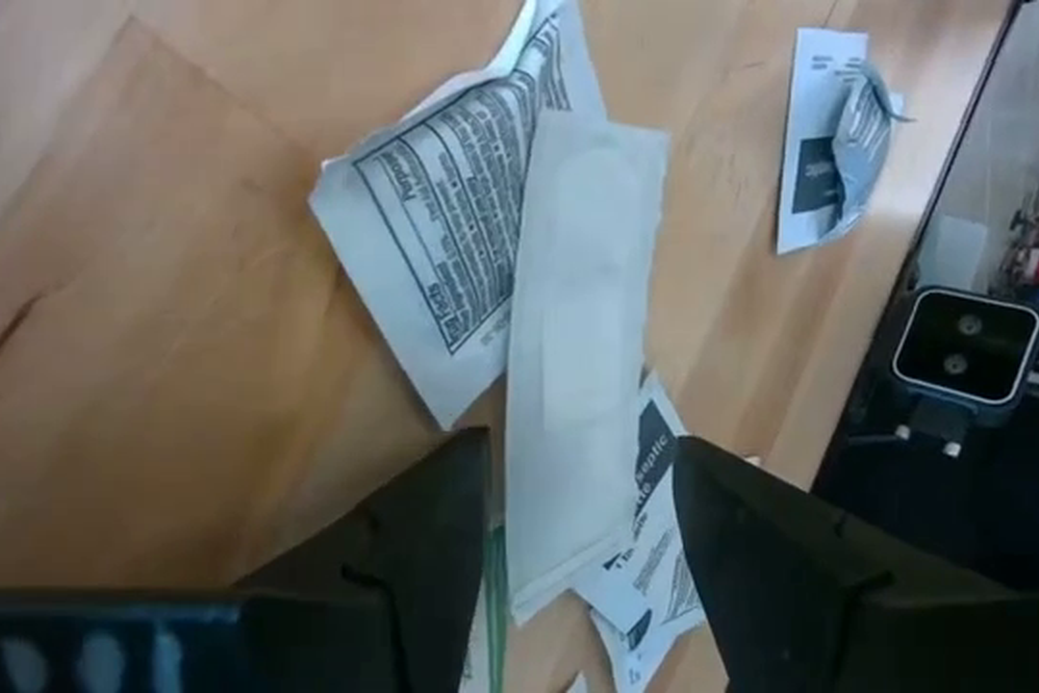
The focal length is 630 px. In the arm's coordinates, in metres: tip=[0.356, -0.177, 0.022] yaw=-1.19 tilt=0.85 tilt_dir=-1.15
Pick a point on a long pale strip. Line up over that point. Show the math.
Long pale strip: at (570, 366)
Going straight down, the gripper lands at: (540, 446)
Gap right in the picture: about 0.008 m
Gap up in the picture: about 0.014 m
Picture right, in the arm's axes = (cos(yaw), sin(yaw)) = (cos(-1.19), sin(-1.19)) = (0.372, -0.928)
Picture up, in the arm's axes = (-sin(yaw), cos(yaw)) = (0.928, 0.372)
Move = gap right * picture right + gap up * picture up = 0.008 * (0.372, -0.928) + 0.014 * (0.928, 0.372) = (0.016, -0.002) m
Target = tip + move = (0.356, -0.177) + (0.016, -0.002) = (0.372, -0.179) m
Distance to move = sqrt(0.016^2 + (-0.002)^2) = 0.016 m
Lined up before moving (within 0.02 m)? 0.016 < 0.02, so yes
